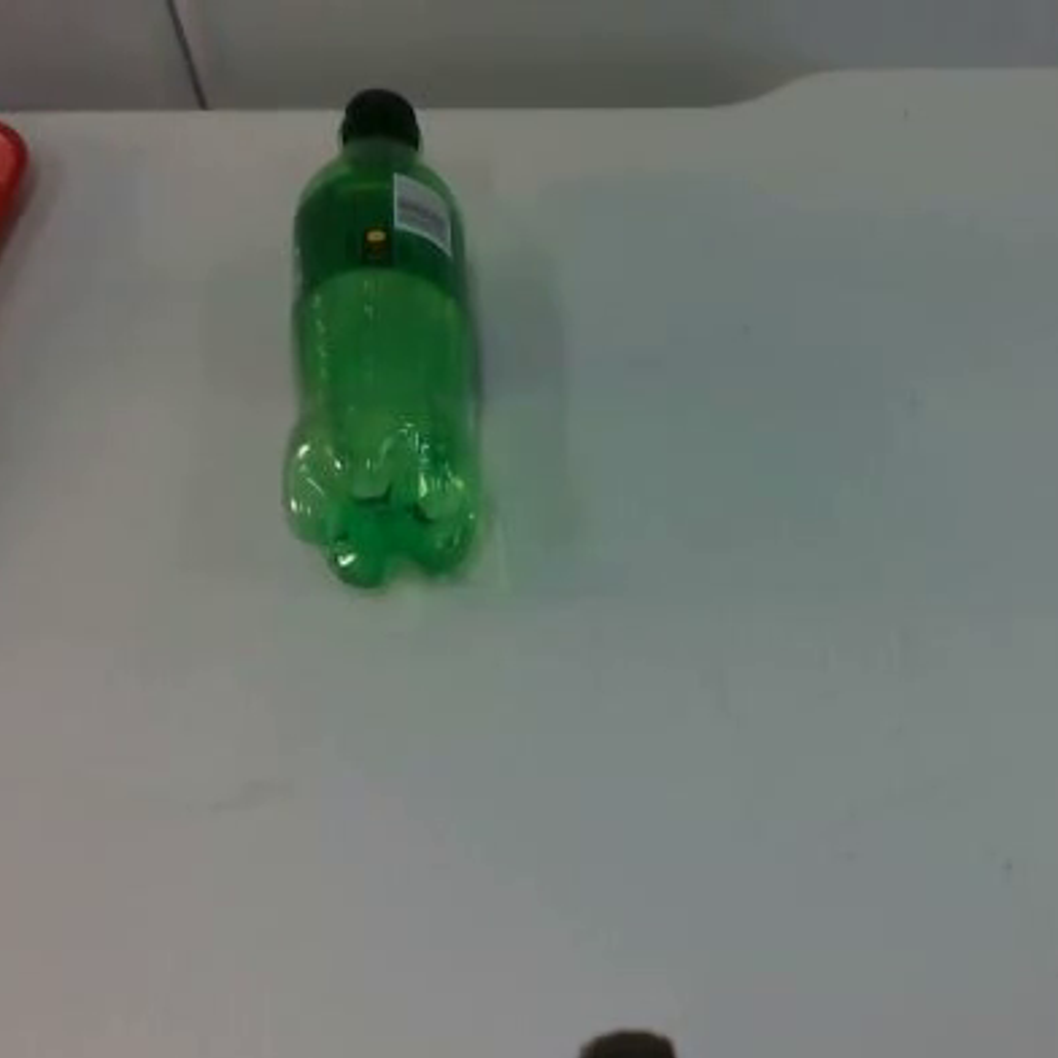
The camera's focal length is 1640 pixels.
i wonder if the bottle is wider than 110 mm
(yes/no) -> no
